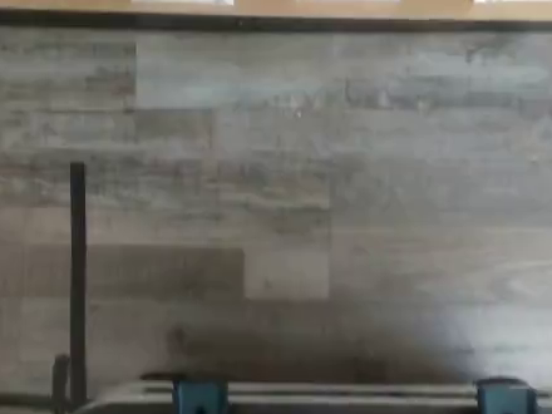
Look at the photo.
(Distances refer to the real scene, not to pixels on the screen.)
(1) Measure how far point (90, 244) and point (498, 164) are from each other. Use a full sentence.
Solution: In the real scene, point (90, 244) and point (498, 164) are separated by 51.2cm, point to point.
(2) Find the distance between point (392, 31) and the camera. Use a full sentence.
Solution: By my estimate, point (392, 31) is 94.7cm from the camera.
(3) How far does the camera sit from point (255, 326)? Use a full sentence.
Solution: From the viewpoint of this photo, point (255, 326) is 92.6cm away.
(4) How far would I have to move to get from point (392, 31) to point (403, 220) in a straight line? Use a full sentence.
Solution: As the crow flies, point (392, 31) to point (403, 220) is 23.3cm.
(5) Find the distance between point (305, 188) and the camera. Use a full sentence.
Solution: From the viewpoint of this photo, point (305, 188) is 93.6cm away.
(6) Compute the depth of point (498, 164) in camera coordinates. Use a full sentence.
Solution: Point (498, 164) has a depth from the camera of 93.5cm.
(7) Does point (403, 220) sit beyond the 210cm mark from the camera? Reply YES or NO.
Solution: NO
(8) Can you estimate how far point (95, 256) is from point (305, 188)? Use a full sentence.
Solution: In the real scene, point (305, 188) and point (95, 256) are separated by 27.4cm, point to point.
